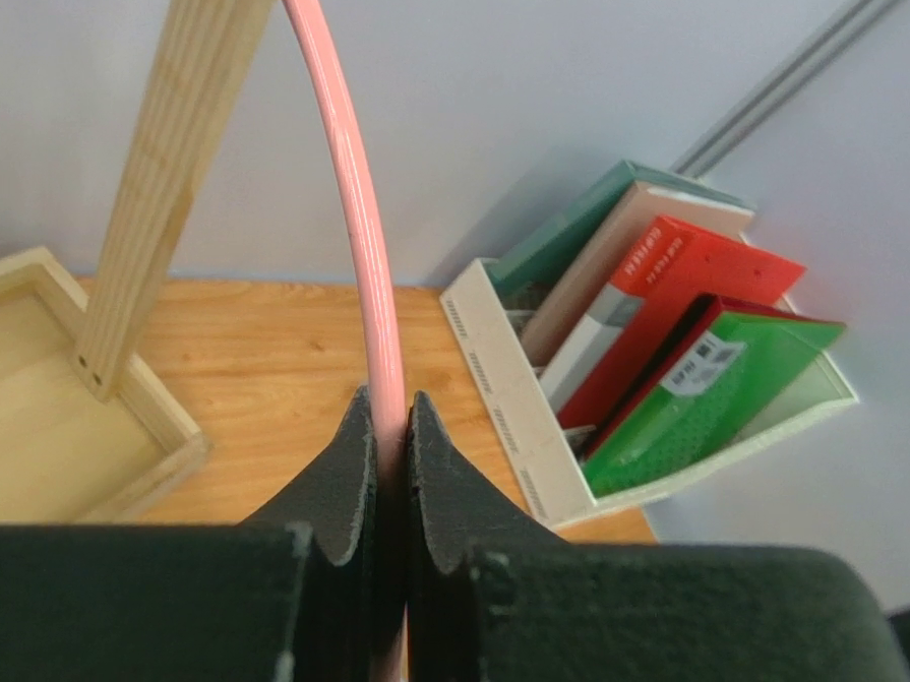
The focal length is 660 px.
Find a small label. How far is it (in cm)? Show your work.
Position in the image: (712, 353)
Edge pixels: (675, 395), (723, 341)
Span in pixels = √((723 - 675)² + (395 - 341)²) = 72 px
Real span ≈ 6.8 cm
Distance from the camera = focal length · real span / span in pixels = 660 · 6.8 / 72 = 62.3 cm
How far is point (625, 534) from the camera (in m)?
0.820
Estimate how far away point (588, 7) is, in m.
0.589
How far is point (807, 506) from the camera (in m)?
0.758
